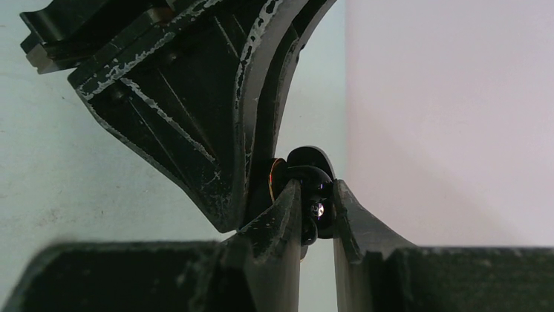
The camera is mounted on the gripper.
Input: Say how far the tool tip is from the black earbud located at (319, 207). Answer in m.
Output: 0.013
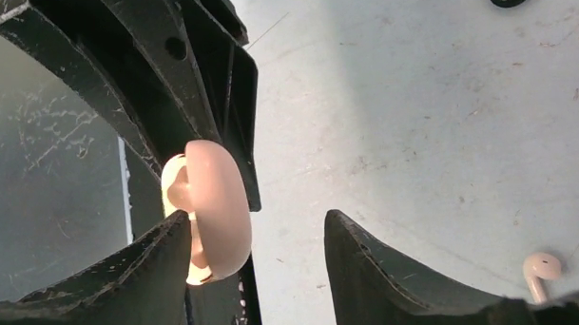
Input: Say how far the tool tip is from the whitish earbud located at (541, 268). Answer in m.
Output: 0.189
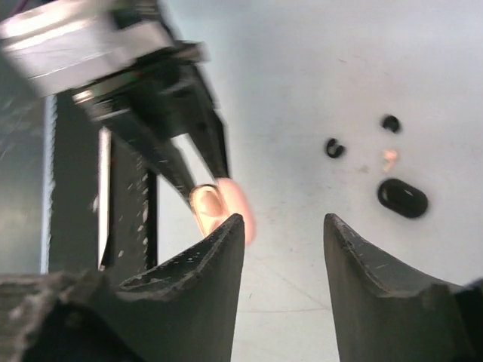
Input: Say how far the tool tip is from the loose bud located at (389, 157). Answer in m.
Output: 0.314
